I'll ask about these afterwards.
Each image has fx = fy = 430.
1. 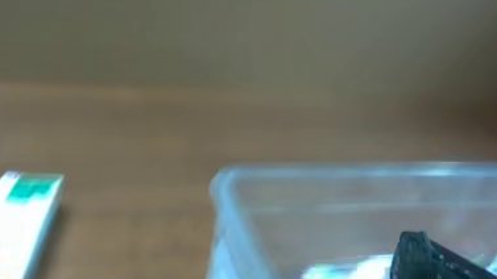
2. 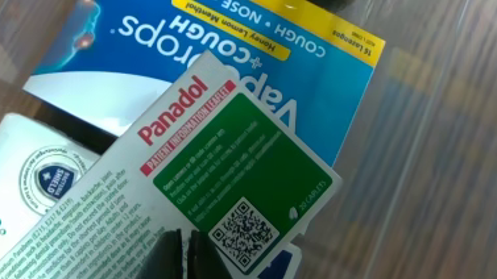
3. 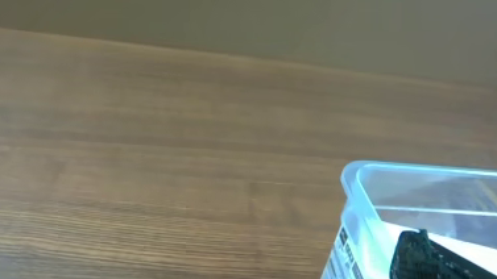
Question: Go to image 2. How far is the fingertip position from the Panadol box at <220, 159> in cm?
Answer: 2.6 centimetres

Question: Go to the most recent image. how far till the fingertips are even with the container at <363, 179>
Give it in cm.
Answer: 13.8 centimetres

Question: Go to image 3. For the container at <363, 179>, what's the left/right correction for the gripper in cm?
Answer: right by 10.5 centimetres

